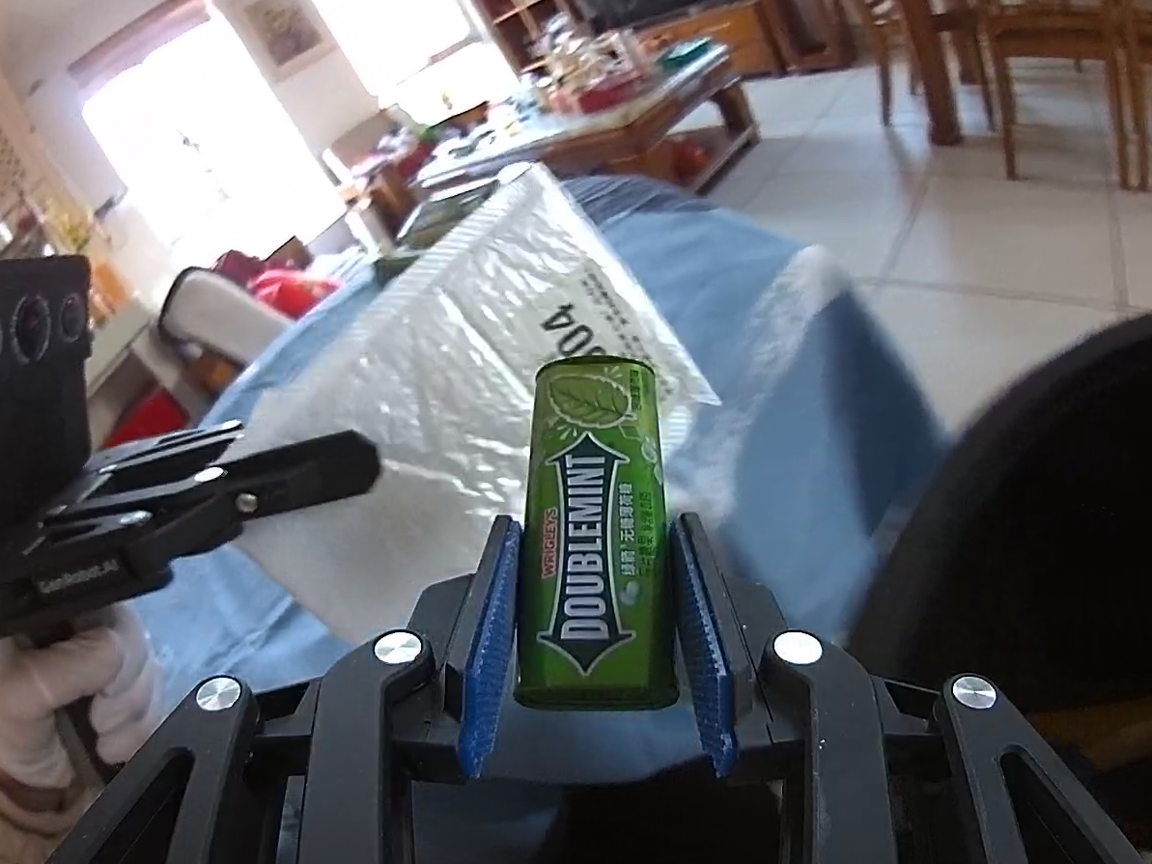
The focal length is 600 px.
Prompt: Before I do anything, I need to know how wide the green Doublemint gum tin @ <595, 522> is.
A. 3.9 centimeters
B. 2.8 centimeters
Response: B

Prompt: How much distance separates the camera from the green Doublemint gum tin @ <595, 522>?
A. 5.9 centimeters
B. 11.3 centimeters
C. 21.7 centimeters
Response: B

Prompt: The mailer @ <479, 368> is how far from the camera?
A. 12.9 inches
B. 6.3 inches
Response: B

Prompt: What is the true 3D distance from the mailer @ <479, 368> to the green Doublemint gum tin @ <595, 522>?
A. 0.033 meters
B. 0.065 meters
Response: B

